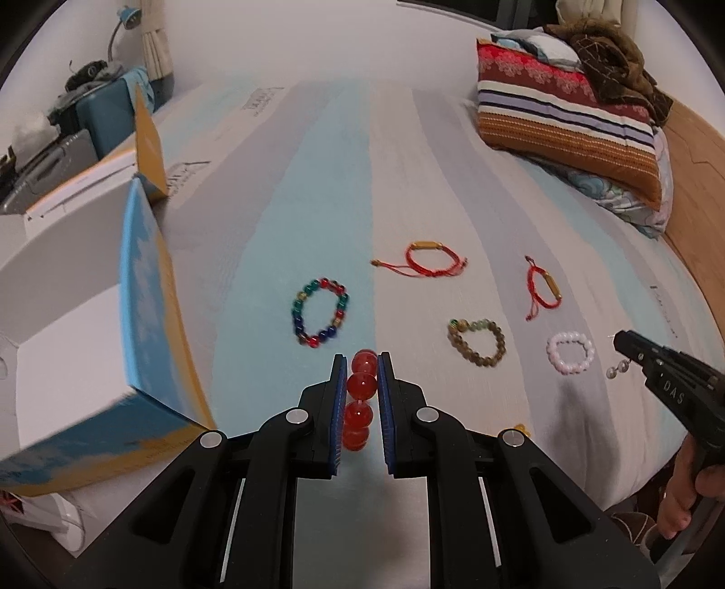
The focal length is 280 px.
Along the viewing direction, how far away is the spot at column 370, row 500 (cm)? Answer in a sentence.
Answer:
From where the picture was taken, the spot at column 370, row 500 is about 16.8 centimeters away.
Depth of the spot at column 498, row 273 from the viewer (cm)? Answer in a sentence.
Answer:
The depth of the spot at column 498, row 273 is 31.9 centimeters.
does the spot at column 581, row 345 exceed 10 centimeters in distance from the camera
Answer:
yes
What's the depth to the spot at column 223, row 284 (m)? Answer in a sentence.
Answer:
The distance between the lens and the spot at column 223, row 284 is 0.268 meters.
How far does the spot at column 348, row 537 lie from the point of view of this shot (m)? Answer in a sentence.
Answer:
In camera coordinates, the spot at column 348, row 537 has a depth of 0.148 meters.
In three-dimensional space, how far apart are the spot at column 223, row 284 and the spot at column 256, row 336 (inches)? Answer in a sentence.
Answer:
Measured point to point, the spot at column 223, row 284 and the spot at column 256, row 336 are 3.0 inches apart.
